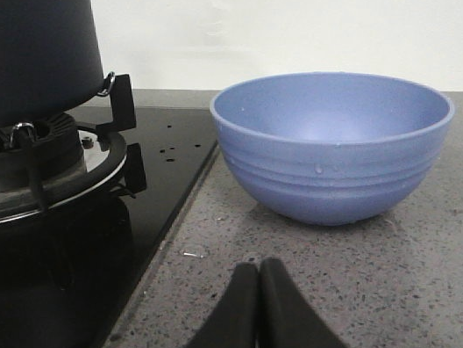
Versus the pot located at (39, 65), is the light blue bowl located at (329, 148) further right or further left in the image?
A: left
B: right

B

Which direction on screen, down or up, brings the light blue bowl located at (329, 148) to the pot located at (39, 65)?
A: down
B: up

B

